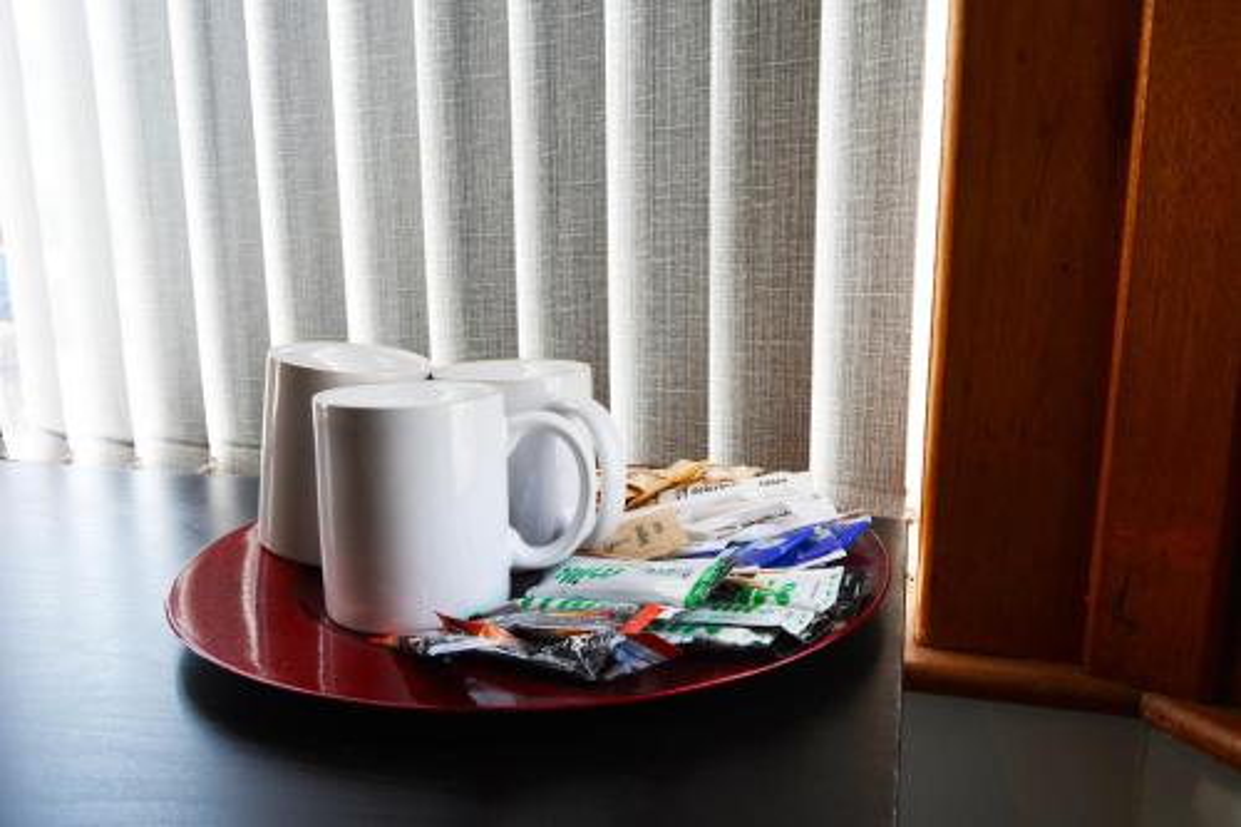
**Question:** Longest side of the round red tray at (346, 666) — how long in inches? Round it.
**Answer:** 11

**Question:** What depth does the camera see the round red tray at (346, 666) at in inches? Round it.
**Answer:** 26

